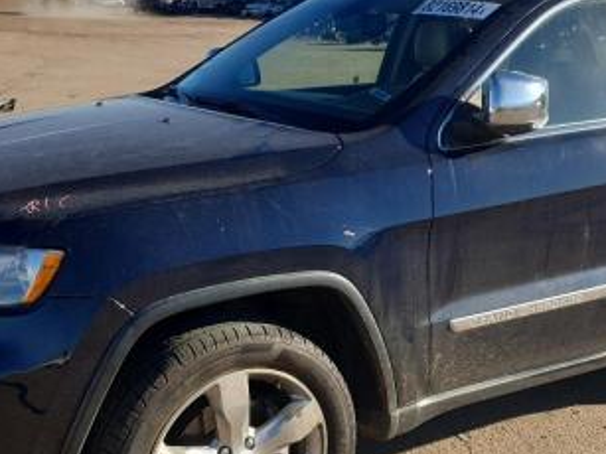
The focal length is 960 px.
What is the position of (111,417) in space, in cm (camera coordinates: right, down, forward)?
(-53, 53, 267)

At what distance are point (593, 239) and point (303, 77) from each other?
1.36 meters

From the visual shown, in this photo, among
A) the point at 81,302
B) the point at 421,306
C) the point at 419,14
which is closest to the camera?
the point at 81,302

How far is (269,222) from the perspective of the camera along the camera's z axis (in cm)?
278

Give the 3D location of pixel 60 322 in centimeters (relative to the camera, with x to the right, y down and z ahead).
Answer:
(-63, 25, 254)

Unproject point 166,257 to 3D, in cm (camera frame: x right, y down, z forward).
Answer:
(-37, 8, 263)

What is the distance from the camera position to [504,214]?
10.4 ft

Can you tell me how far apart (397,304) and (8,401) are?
3.89 ft

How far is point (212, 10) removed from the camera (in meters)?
76.5

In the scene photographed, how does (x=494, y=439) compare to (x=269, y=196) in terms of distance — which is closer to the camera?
(x=269, y=196)

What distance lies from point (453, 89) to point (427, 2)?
2.34 feet

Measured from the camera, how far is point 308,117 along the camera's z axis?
340 cm

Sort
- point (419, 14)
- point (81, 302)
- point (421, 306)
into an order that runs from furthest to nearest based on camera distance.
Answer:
point (419, 14), point (421, 306), point (81, 302)

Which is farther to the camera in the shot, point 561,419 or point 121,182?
point 561,419

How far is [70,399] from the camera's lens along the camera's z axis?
258 cm

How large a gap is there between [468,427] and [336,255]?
147 cm

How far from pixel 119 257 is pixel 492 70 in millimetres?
1464

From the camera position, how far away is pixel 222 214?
2.73 meters

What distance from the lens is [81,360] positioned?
2563 millimetres

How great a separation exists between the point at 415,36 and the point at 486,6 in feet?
1.04

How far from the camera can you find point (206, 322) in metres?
2.82

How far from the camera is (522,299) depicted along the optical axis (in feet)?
10.7

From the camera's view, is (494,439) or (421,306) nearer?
(421,306)
